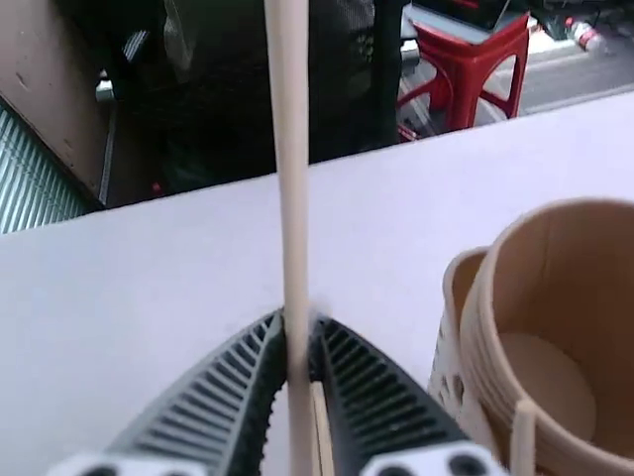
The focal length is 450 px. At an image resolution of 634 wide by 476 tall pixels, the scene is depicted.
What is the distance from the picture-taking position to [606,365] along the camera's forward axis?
16.4cm

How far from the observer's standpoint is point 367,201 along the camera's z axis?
38.6 centimetres

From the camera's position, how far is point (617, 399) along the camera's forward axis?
0.524 ft

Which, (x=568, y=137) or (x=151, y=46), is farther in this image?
(x=151, y=46)

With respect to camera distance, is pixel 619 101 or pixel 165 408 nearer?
pixel 165 408

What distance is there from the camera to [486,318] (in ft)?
0.388

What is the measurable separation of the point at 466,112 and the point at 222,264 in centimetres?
102.8

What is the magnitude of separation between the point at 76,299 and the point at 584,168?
43.4 cm

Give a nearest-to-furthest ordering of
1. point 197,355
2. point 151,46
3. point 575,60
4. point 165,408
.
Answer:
point 165,408, point 197,355, point 151,46, point 575,60

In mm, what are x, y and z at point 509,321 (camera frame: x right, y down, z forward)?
(78, 34, 182)

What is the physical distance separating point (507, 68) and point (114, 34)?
4.334 ft

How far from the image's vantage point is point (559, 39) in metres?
1.754

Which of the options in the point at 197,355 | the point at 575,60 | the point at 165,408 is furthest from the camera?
the point at 575,60

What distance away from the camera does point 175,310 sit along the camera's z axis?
1.113 feet

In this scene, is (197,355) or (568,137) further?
(568,137)

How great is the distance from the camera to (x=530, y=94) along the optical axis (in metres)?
1.579

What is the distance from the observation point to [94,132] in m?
1.157

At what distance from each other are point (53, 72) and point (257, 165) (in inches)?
24.62

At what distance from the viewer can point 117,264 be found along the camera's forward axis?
0.372m

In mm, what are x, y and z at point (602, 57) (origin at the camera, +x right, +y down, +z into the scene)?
(1063, -678, 1668)

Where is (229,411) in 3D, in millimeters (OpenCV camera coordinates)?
(-18, 35, 90)

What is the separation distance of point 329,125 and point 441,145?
35.7 cm

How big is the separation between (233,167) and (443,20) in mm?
731
